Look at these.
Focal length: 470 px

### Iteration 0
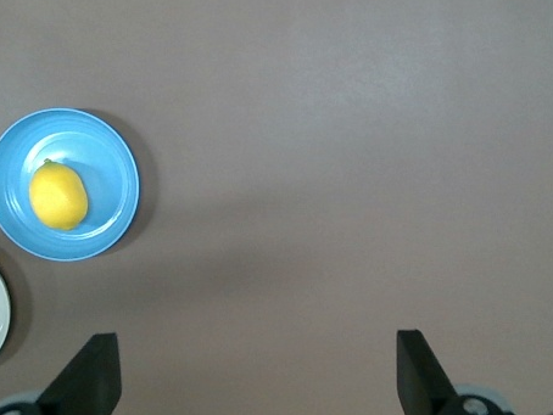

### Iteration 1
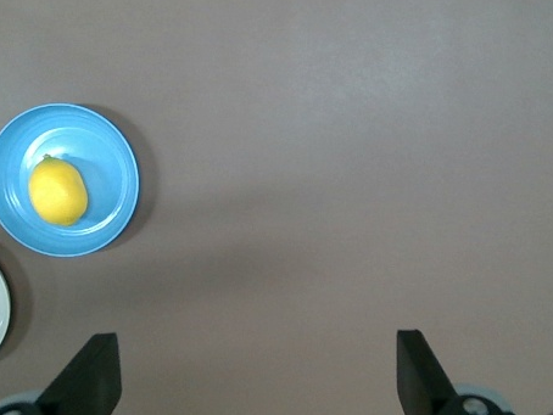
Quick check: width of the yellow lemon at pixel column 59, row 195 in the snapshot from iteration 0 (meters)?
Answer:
0.078m.
